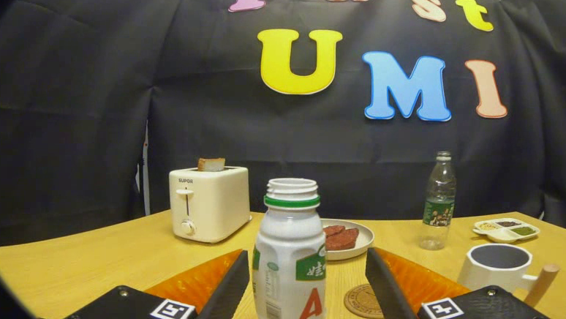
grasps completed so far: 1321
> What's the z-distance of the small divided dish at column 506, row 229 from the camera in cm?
34.8
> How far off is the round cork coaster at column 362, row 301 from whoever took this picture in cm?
22.1
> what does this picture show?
a gripper reaching toward a white bottle on a wooden table, with a toaster, a plate of food, a mug and other items around it.
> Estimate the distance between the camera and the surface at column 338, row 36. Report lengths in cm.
70.7
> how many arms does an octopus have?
eight
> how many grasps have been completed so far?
1321 grasps
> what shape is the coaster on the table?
round
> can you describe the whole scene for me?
a light wood table holds a cream toaster with bread in it, a white bottle, a clear bottle with a green label, a plate of reddish food, a mug and a small divided dish. behind it hangs a dark cloth with colorful letters on it. two orange and black gripper fingers poke in from the bottom.
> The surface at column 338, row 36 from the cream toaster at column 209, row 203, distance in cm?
72.0
